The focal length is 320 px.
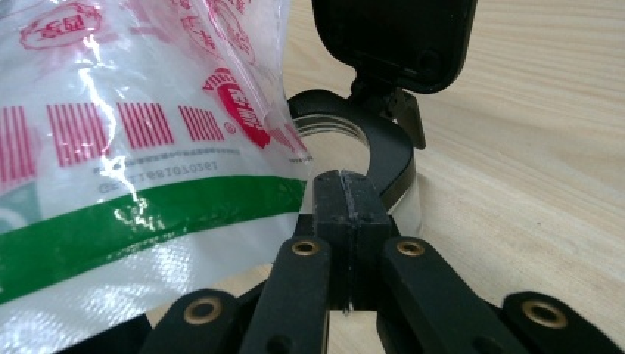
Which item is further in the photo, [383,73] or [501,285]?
[501,285]

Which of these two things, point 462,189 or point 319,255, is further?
point 462,189

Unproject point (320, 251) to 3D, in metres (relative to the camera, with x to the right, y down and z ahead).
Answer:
(0.002, 0.016, 0.069)

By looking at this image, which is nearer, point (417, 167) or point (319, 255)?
point (319, 255)

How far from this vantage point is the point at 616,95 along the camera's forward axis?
19.1 centimetres

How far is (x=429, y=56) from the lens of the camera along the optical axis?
11.2 centimetres

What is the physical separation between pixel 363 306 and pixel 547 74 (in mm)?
223

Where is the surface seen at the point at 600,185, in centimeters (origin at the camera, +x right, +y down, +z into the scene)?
(15.2, 0.4, 16.8)

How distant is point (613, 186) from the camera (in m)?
0.165

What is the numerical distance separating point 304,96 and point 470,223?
0.379 ft

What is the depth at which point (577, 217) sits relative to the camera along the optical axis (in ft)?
0.535

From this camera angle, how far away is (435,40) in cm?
10.6

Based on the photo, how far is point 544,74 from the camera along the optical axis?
0.706ft

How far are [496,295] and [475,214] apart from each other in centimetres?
4.4

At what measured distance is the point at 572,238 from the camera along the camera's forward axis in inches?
6.25

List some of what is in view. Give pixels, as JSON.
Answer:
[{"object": "small clear jar", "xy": [391, 167]}]

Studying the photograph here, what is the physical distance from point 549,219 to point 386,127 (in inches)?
4.29

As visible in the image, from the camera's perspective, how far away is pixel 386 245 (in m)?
0.073
